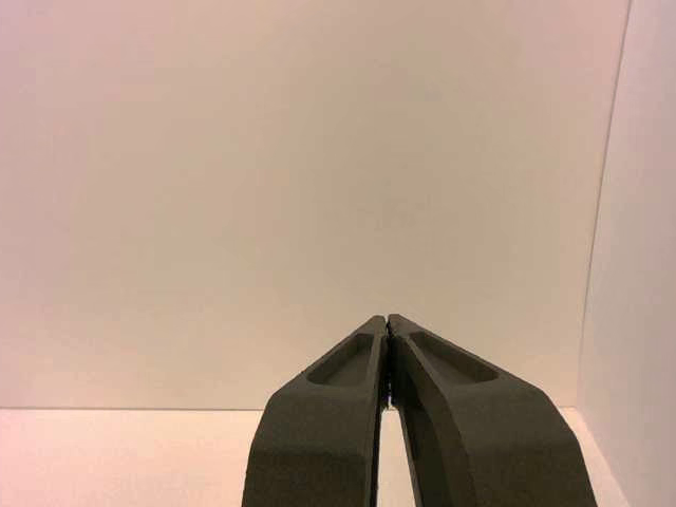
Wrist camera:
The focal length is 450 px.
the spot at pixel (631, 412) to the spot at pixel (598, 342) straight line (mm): 91
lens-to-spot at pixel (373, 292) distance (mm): 608
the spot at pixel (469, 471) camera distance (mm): 68
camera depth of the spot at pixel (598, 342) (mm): 559
